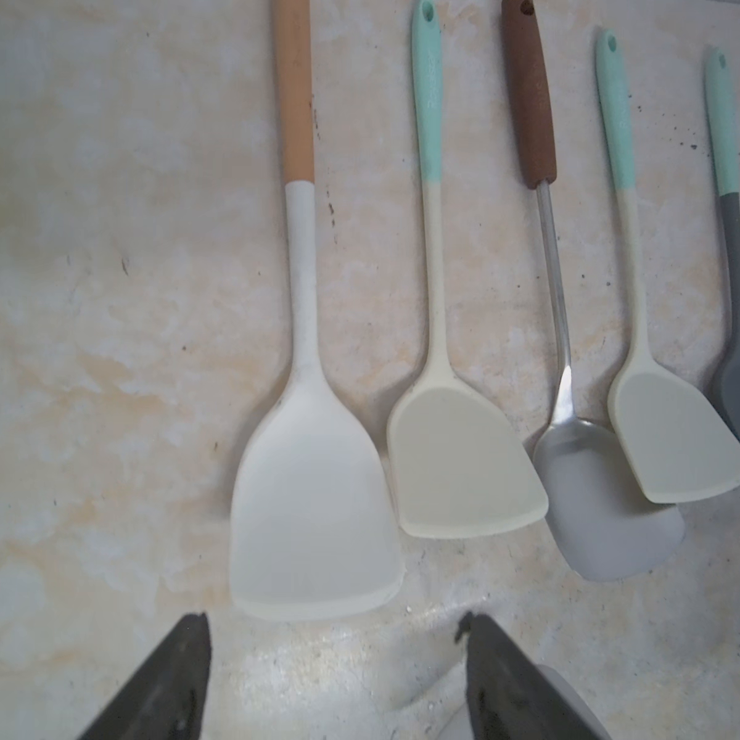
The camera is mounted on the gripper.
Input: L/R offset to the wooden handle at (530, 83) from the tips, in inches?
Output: right 5.3 in
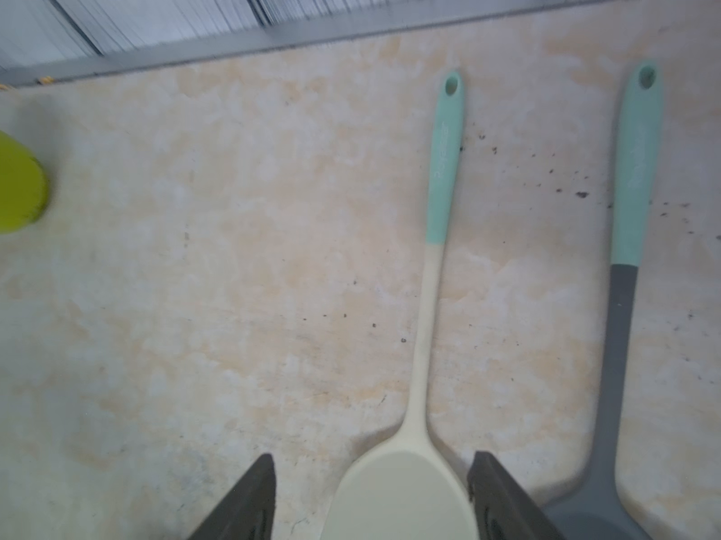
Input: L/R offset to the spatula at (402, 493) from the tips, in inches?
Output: right 0.6 in
